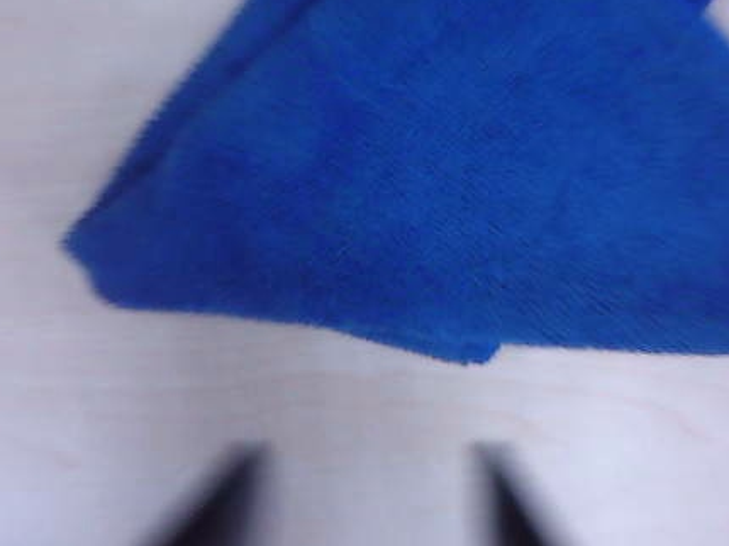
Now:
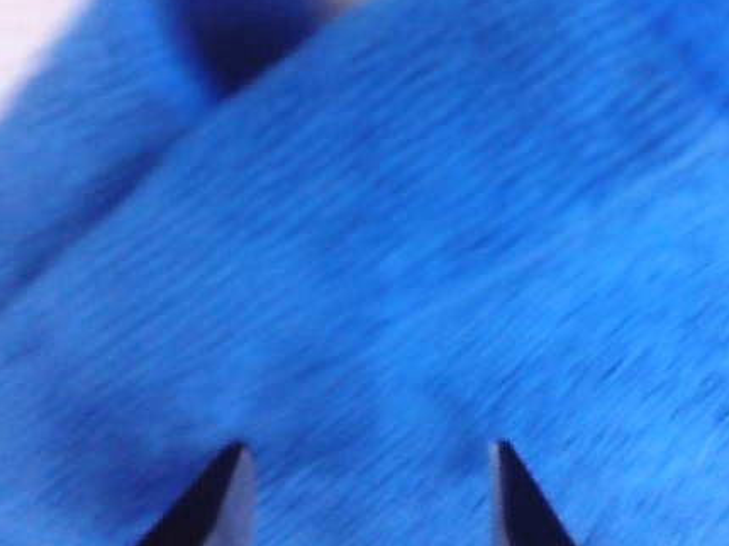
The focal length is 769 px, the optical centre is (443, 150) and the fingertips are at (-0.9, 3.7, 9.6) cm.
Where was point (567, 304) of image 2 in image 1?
[540, 42]
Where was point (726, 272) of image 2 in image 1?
[615, 30]
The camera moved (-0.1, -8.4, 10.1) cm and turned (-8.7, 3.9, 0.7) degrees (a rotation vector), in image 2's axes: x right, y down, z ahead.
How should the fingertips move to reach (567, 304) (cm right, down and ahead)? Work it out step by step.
Same point in image 1: (540, 42)
Lens distortion: small
With the camera's turn undone = (540, 42) rotated by (8.7, -3.9, -0.7) degrees = (487, -80)
Shift in y = -80 - 304 = -384 px
Pixels from centre = -80 - 150 = -230 px
Depth = (focal length * move down - pixels from centre * move ahead) / shift = (769 * (-8.4) - (-230) * 10.1) / (-384) = (-6459.6 - (-2323)) / (-384) = -4136.6 / (-384) = 10.8 cm
Right of the camera = (x - centre x) * depth / focal length = (567 - 443) * 10.8 / 769 = 1.7 cm
Down from the camera = (y - centre y) * depth / focal length = (304 - 150) * 10.8 / 769 = 2.2 cm
Offset = (right, down, depth) - fingertips = (1.7, 2.2, 10.8) - (-0.9, 3.7, 9.6) = (2.6, -1.5, 1.2) cm
Is that point where the fingertips would close? no
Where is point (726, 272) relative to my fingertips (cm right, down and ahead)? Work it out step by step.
Same point in image 1: (615, 30)
Lens distortion: small
With the camera's turn undone = (615, 30) rotated by (8.7, -3.9, -0.7) degrees = (564, -93)
Shift in y = -93 - 272 = -365 px
Pixels from centre = -93 - 150 = -243 px
Depth = (focal length * move down - pixels from centre * move ahead) / shift = (769 * (-8.4) - (-243) * 10.1) / (-365) = (-6459.6 - (-2454.3)) / (-365) = -4005.3 / (-365) = 11.0 cm
Right of the camera = (x - centre x) * depth / focal length = (726 - 443) * 11.0 / 769 = 4.0 cm
Down from the camera = (y - centre y) * depth / focal length = (272 - 150) * 11.0 / 769 = 1.7 cm
Offset = (right, down, depth) - fingertips = (4.0, 1.7, 11.0) - (-0.9, 3.7, 9.6) = (4.9, -2.0, 1.4) cm
Is that point where the fingertips would close? no
